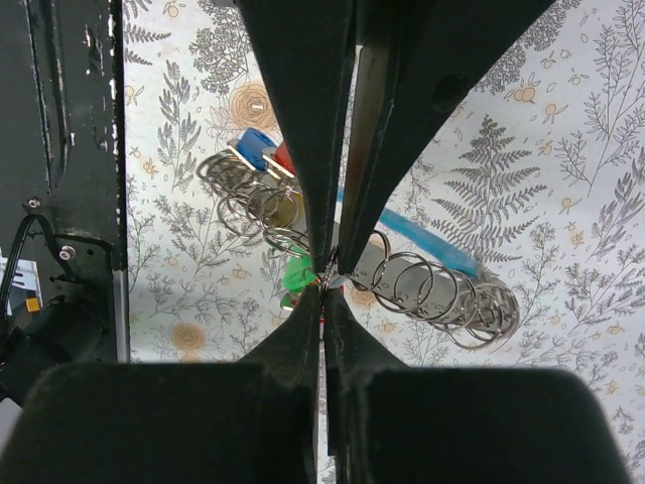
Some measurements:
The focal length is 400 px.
Query: How far away does the point at (179, 28) sit from the point where this was shot?
Result: around 0.301 m
Query: Which is nearer in depth, the point at (535, 100) or the point at (397, 441)?
Result: the point at (397, 441)
Query: Can you measure the point at (461, 279) to the point at (211, 297)?
Result: around 0.312 m
Query: For this image, is the camera closer to the point at (358, 229) or not, when compared with the point at (211, 297)? (yes/no)
Result: yes
Query: How far are the point at (179, 28) and the point at (535, 100) from each other?
Result: around 0.289 m
Query: Camera-to-point at (344, 367) range?
Result: around 0.075 m
Query: From this vantage point, how far off is the point at (461, 279)?
Result: around 0.159 m
Query: How far off is the point at (344, 367) from the point at (397, 441)?
Result: around 0.045 m
